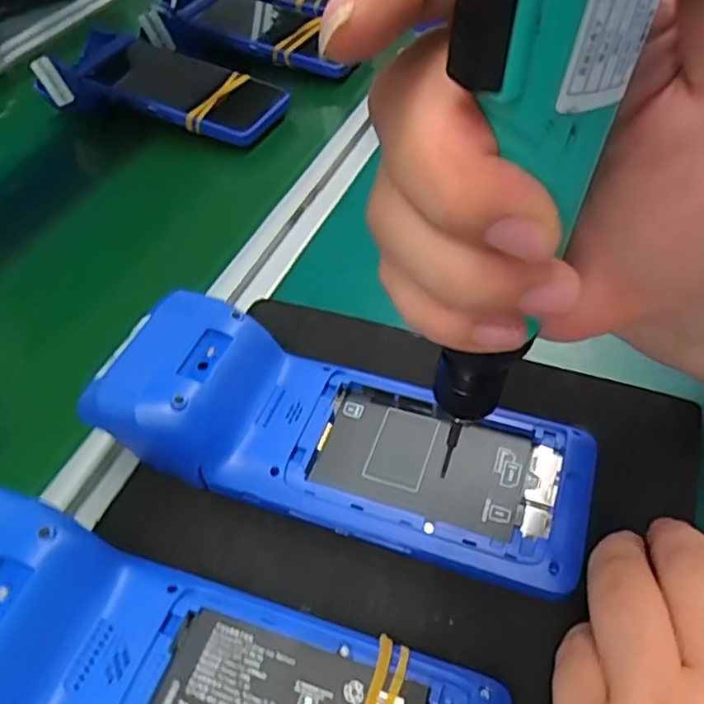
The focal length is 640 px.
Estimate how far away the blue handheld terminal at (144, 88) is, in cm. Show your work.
Opposite edges: (34, 61), (285, 115)
Physical size ≈ 22.7 cm
Apparent size = √((285 − 34)² + (115 − 61)²) = 257 px
Distance = focal length × physical size / apparent size = 640 × 22.7 / 257 = 56.5 cm
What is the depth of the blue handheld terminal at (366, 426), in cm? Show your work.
Opposite edges: (103, 367), (586, 538)
Physical size ≈ 23.2 cm
Apparent size = √((586 − 103)² + (538 − 367)²) = 512 px
Distance = focal length × physical size / apparent size = 640 × 23.2 / 512 = 29.0 cm
